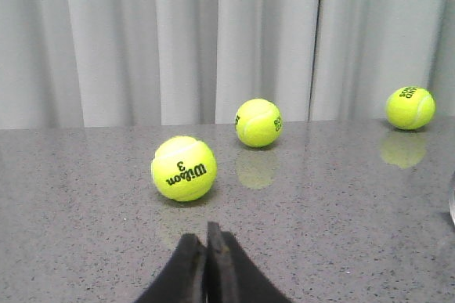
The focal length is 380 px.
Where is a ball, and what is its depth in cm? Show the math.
Pixel: (184, 164)
Edge pixels: (151, 168), (216, 168)
Apparent size = 216 - 151 = 65 px
Physical size ≈ 6.9 cm
Distance = focal length · physical size / apparent size = 380 · 6.9 / 65 = 40.3 cm
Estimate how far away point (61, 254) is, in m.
0.346
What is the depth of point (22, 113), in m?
0.689
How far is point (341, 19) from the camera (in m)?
0.613
